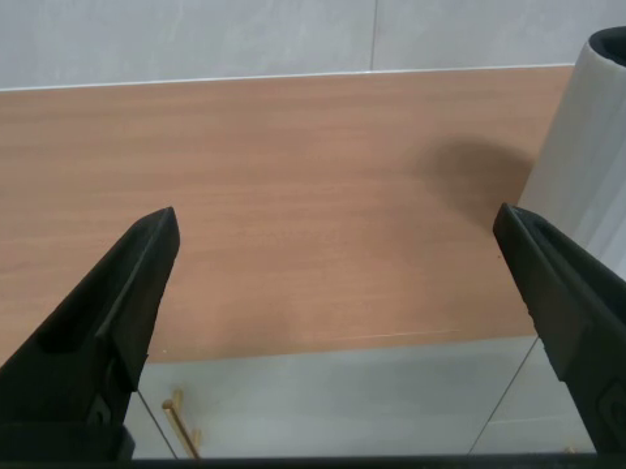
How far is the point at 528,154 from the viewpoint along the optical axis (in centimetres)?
51.1

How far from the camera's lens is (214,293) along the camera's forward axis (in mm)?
342

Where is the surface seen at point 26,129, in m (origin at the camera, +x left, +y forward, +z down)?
(0.364, 0.530, -0.134)

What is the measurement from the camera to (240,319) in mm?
325

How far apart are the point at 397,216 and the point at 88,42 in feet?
1.91

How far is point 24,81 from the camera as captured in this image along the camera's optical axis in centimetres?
69.8

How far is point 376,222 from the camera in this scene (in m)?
0.41

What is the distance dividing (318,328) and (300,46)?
539 millimetres

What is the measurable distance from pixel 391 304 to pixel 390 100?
0.37 m

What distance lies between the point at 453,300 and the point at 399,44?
52.5 centimetres

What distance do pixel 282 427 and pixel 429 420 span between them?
0.564 ft

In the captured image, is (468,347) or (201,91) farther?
(201,91)

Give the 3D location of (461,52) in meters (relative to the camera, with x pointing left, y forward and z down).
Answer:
(-0.254, 0.730, -0.313)

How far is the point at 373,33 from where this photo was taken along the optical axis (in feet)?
2.28

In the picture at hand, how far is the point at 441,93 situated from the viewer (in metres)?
0.64

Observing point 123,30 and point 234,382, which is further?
point 123,30

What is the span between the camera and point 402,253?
38.1cm

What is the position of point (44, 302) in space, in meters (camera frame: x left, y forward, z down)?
(0.214, 0.332, 0.054)

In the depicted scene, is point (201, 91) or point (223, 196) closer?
point (223, 196)

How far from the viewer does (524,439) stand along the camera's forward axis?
1.841 feet

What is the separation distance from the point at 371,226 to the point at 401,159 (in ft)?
0.41
